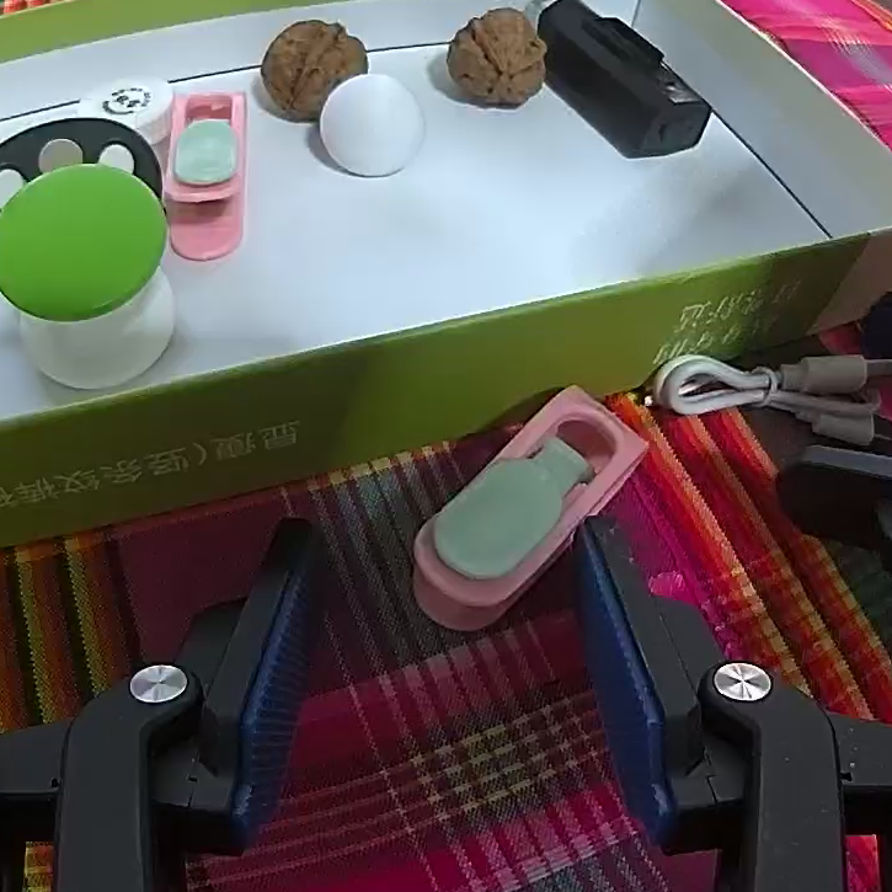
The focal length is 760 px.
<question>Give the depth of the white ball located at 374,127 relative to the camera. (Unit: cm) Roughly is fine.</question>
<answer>around 18 centimeters</answer>
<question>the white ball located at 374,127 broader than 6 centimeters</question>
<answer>no</answer>
